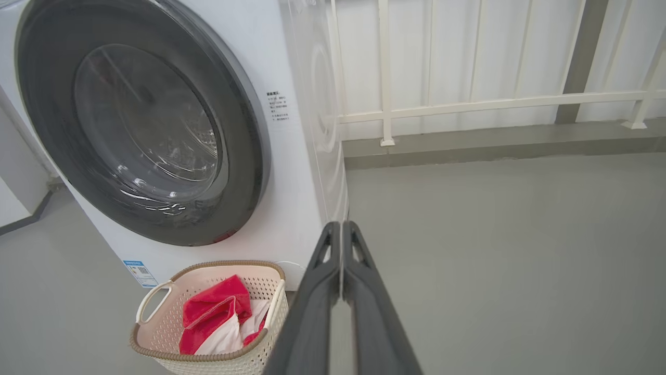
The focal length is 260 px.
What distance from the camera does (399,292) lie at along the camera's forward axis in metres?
0.643

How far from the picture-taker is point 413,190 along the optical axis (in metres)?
1.077

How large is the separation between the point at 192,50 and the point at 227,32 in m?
0.056

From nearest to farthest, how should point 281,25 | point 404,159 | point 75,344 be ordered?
point 281,25, point 75,344, point 404,159

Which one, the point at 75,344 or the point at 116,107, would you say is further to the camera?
the point at 75,344

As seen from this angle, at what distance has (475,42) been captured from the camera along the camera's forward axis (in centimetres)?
113.3

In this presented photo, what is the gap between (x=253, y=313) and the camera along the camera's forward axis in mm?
596

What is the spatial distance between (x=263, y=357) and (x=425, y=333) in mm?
331

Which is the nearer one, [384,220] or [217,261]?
[217,261]

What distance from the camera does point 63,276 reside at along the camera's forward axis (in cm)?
90.8

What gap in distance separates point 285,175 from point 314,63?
0.246 metres

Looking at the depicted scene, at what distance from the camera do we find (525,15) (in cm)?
103.7

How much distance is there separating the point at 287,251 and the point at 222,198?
0.184 meters

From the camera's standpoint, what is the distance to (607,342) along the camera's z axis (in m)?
0.455

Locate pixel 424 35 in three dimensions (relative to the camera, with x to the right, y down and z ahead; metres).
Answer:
(0.423, -0.805, 1.158)

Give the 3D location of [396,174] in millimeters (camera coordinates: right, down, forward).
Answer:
(304, -172, 1232)

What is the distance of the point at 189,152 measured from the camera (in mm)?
534

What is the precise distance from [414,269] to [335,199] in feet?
0.953

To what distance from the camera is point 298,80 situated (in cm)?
41.2

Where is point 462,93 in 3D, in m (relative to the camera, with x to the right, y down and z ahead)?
(0.642, -0.576, 1.252)

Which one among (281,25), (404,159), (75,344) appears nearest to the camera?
(281,25)

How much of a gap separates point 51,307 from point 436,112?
5.527ft

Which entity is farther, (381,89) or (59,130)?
(381,89)
